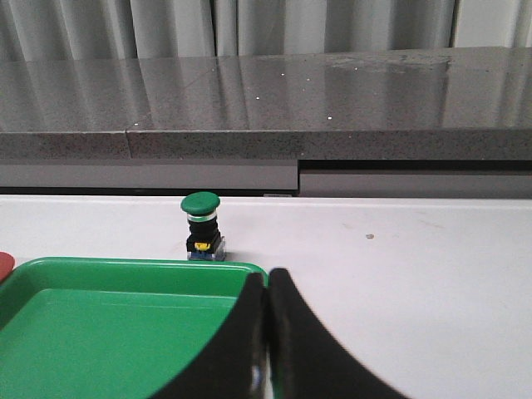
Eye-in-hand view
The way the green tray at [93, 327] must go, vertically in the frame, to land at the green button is up.
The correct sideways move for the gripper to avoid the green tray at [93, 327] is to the right.
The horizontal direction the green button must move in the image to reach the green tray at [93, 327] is left.
